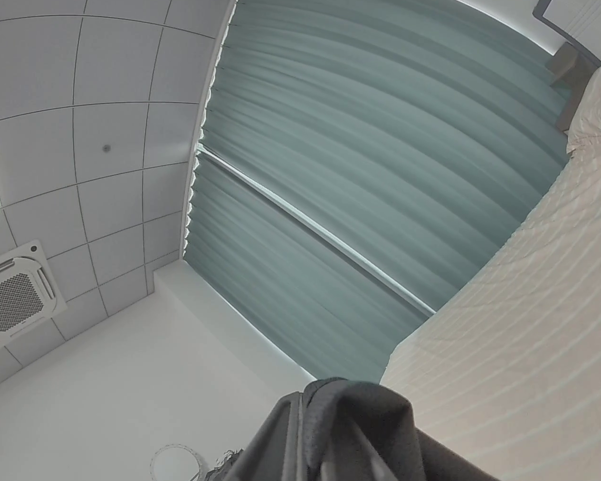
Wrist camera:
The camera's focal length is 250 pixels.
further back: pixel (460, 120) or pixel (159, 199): Pixel (159, 199).
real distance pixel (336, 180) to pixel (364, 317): 113 cm.
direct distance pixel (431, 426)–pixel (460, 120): 151 cm.
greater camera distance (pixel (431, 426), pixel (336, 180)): Pixel (336, 180).
